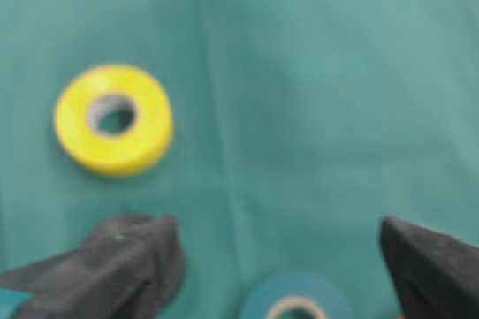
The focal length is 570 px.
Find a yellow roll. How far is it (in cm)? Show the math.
Position in the image: (107, 88)
Edge pixels: (75, 80), (156, 161)
Span in the image = sqrt((156 - 75)^2 + (161 - 80)^2) = 115 px
Actual span ≈ 8.0 cm
Depth = focal length * actual span / span in the image = 570 * 8.0 / 115 = 39.7 cm
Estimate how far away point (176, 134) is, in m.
0.401
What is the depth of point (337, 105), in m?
0.415
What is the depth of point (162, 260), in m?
0.150
